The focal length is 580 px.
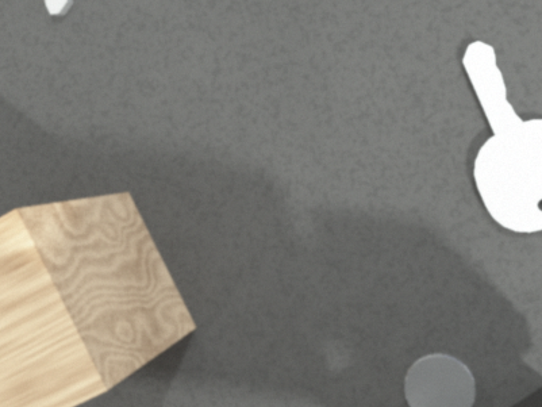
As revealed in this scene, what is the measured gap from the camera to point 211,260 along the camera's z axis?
178 mm

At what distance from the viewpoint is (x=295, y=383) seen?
0.174 m

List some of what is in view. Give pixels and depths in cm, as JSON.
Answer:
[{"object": "block", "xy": [33, 317], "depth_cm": 14.3}, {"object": "key", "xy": [523, 157], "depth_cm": 14.4}, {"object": "coin", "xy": [439, 388], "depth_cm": 15.9}]

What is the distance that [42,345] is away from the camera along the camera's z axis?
143 millimetres

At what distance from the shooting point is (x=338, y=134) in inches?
6.39

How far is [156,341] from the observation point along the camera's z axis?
16.2cm

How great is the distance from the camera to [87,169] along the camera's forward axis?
7.40 inches

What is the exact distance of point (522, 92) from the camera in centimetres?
14.6

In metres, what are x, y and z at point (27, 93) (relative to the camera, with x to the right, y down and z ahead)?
(-0.074, -0.034, 0.191)

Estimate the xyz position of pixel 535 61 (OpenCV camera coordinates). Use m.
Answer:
(0.069, -0.037, 0.144)

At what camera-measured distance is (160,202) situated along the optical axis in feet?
0.595
